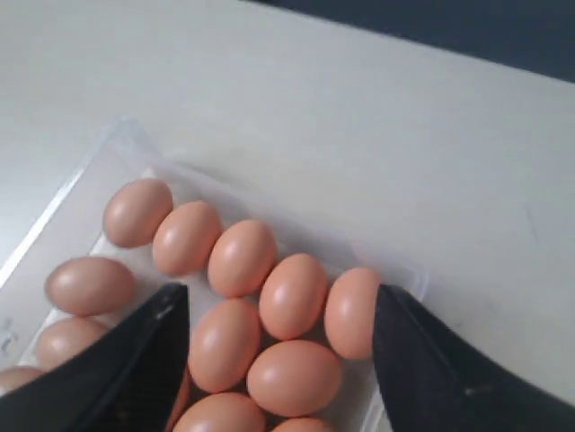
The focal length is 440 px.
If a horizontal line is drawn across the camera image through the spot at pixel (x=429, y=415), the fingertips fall above it.
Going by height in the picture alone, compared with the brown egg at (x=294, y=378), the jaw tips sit higher.
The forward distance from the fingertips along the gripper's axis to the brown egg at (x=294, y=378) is 9.5 centimetres.
